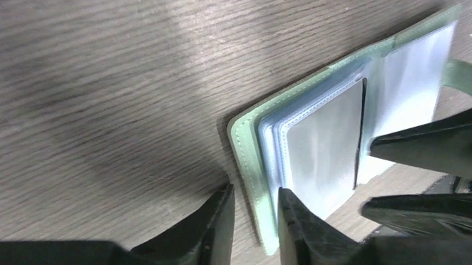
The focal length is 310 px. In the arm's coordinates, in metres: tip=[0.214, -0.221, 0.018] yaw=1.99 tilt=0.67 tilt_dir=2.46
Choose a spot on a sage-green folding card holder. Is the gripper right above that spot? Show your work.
Sage-green folding card holder: pixel (466, 78)
Spot straight below the gripper: (251, 190)
Gap right in the picture ~ 0.159 m
Gap up in the picture ~ 0.029 m
Picture right, in the arm's axes = (cos(yaw), sin(yaw)) = (cos(1.99), sin(1.99)) = (-0.407, 0.913)
Picture up, in the arm's axes = (-sin(yaw), cos(yaw)) = (-0.913, -0.407)
Move = gap right * picture right + gap up * picture up = 0.159 * (-0.407, 0.913) + 0.029 * (-0.913, -0.407) = (-0.091, 0.133) m
Goal = tip + move = (0.214, -0.221) + (-0.091, 0.133) = (0.123, -0.088) m
Length of the move = sqrt((-0.091)**2 + 0.133**2) = 0.161 m
Lined up (within 0.02 m)? 0.161 >= 0.02, so no
